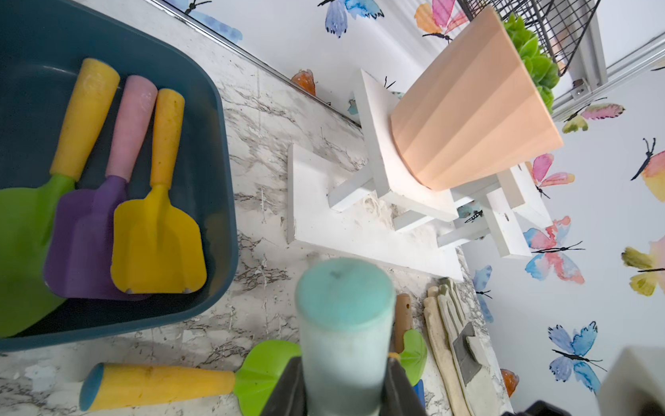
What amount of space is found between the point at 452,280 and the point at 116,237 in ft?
1.900

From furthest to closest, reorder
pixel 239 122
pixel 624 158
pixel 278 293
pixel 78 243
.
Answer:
pixel 624 158, pixel 239 122, pixel 278 293, pixel 78 243

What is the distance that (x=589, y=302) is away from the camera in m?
0.578

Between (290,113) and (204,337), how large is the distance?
13.51 inches

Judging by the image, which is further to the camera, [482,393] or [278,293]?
[482,393]

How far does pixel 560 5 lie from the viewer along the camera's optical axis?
0.486m

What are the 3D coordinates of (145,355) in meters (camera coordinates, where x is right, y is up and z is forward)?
(-0.150, -0.112, 0.216)

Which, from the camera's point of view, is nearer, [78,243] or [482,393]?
[78,243]

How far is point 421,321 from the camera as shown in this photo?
478 millimetres

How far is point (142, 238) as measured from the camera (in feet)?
0.733

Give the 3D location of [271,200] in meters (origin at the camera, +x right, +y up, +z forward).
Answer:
(-0.081, 0.008, 0.362)

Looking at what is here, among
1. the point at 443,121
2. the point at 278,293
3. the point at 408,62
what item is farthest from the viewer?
the point at 408,62

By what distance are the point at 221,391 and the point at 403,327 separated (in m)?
0.268

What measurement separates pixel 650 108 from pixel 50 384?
1.003 meters

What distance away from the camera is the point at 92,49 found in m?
0.254

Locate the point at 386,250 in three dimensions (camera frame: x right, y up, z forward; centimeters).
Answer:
(9.6, -7.1, 46.4)

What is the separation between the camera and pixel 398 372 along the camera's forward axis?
0.081 meters

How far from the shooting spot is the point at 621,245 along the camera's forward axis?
555mm

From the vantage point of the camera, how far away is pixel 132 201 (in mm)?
234

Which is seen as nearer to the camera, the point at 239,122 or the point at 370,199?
the point at 239,122

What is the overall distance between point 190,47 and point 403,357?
0.500 m

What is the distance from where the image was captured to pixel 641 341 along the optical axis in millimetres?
511

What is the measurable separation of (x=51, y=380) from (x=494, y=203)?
594 mm
